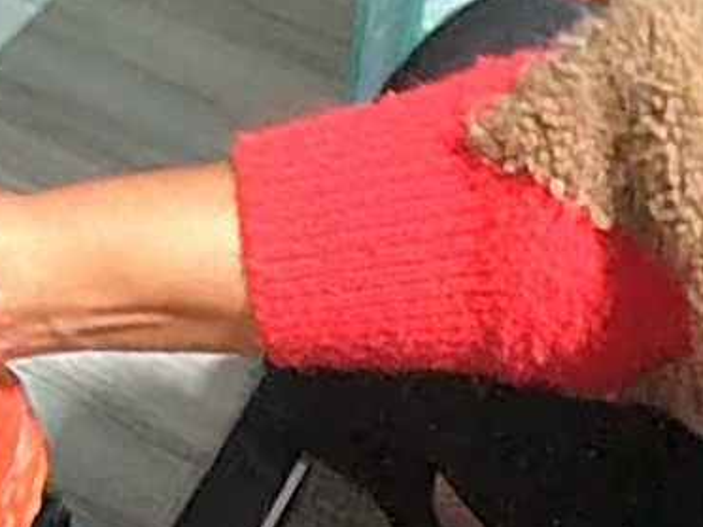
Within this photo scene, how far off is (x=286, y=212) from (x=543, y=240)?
0.222 ft

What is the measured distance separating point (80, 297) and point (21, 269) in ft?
0.06

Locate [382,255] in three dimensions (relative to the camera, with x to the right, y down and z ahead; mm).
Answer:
(8, -2, 309)

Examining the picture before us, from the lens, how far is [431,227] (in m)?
0.31

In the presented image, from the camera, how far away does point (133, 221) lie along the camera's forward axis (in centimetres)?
30.6

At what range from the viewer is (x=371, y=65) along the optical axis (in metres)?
0.63

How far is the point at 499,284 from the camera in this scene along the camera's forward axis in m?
0.31

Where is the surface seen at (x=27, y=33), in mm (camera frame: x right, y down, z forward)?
(-313, -223, 1067)

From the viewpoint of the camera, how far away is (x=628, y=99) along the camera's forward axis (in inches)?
11.51

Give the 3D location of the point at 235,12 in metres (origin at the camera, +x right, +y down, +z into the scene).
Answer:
(-0.119, -0.258, 1.149)

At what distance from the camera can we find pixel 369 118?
0.33 m

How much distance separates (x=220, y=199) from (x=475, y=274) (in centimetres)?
7.2

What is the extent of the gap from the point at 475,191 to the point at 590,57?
46mm

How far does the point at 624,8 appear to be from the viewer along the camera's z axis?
0.30 meters

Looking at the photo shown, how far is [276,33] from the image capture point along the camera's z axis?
1.14m

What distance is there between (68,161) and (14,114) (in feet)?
0.23

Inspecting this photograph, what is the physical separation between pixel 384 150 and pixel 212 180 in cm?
4.8

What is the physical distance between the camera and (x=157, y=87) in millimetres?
1055
